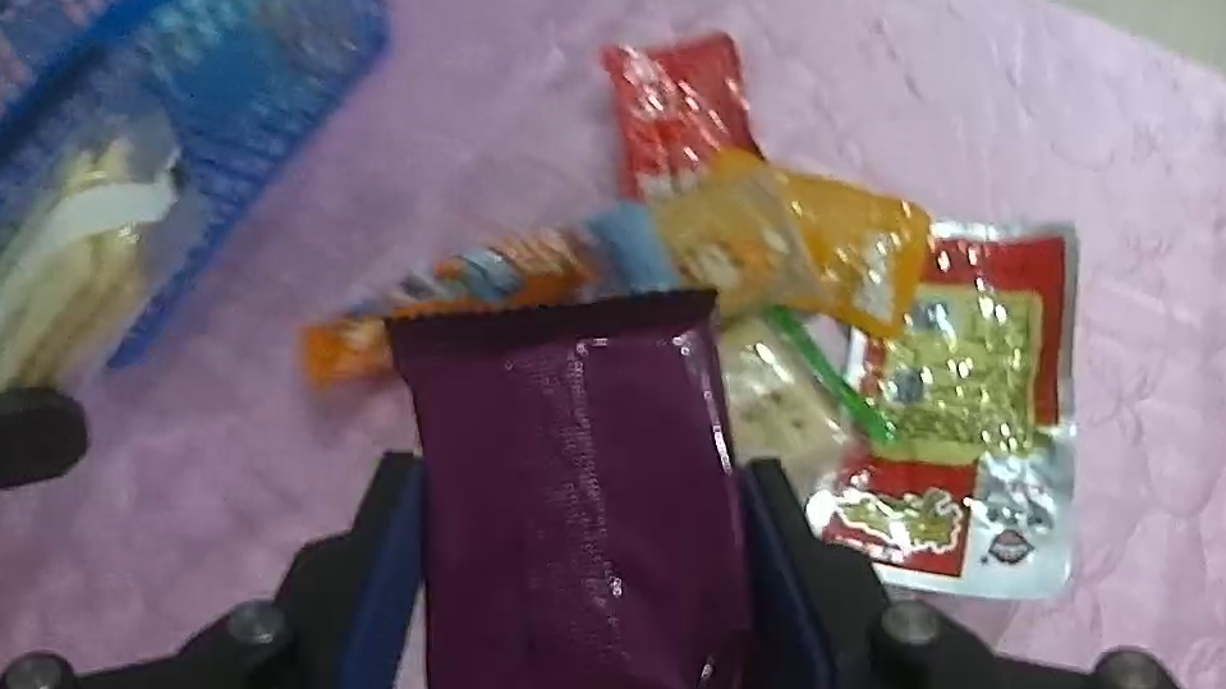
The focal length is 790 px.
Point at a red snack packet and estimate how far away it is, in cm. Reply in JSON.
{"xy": [679, 99], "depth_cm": 33.0}
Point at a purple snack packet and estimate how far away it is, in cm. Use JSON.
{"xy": [587, 543], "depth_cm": 10.1}
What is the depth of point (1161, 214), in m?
0.298
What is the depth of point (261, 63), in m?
0.301
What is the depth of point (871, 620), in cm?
7.6
